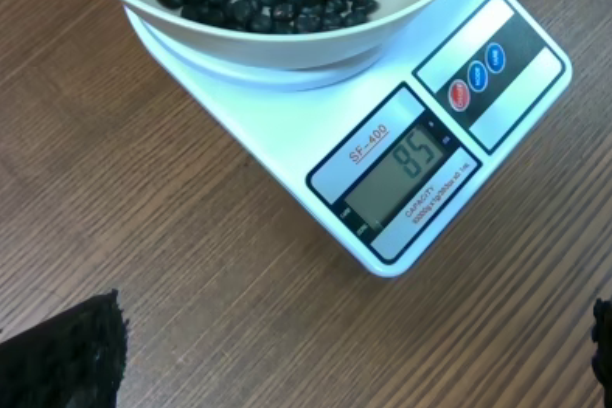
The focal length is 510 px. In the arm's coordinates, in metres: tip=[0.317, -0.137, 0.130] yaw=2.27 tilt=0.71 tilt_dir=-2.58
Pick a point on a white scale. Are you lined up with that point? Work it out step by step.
White scale: at (381, 132)
Going straight down, the gripper lands at: (332, 296)
Gap right in the image ≈ 0.021 m
Gap up in the image ≈ 0.074 m
Image right, in the arm's axes = (cos(yaw), sin(yaw)) = (cos(2.27), sin(2.27)) = (-0.644, 0.765)
Image up, in the arm's axes = (-sin(yaw), cos(yaw)) = (-0.765, -0.644)
Move = gap right × image right + gap up × image up = 0.021 × (-0.644, 0.765) + 0.074 × (-0.765, -0.644) = (-0.070, -0.032) m
Target = tip + move = (0.317, -0.137) + (-0.070, -0.032) = (0.247, -0.169) m
Distance to move = √((-0.070)² + (-0.032)²) = 0.077 m
Lined up (within 0.02 m)? 0.077 ≥ 0.02, so no
